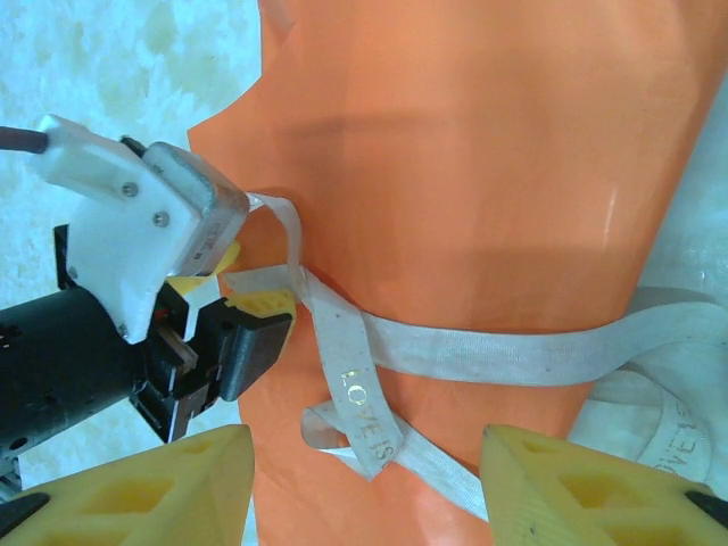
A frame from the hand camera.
Where along the depth axis is pixel column 698, row 253, counting from the camera? In cm, please. Number only.
=> 18.7
Does pixel column 139, row 287 lie farther from the camera than pixel column 424, row 323? Return a boolean.
=> False
I want to know how far pixel column 294, row 25 is from the camera. In cm, please. Number only.
=> 22.0
In this picture, how far from the camera is pixel column 15, row 185? In cm, please. Number only.
=> 47.7
how far apart pixel column 15, row 185 and pixel column 139, row 287
In cm, please. Number only.
=> 43.0
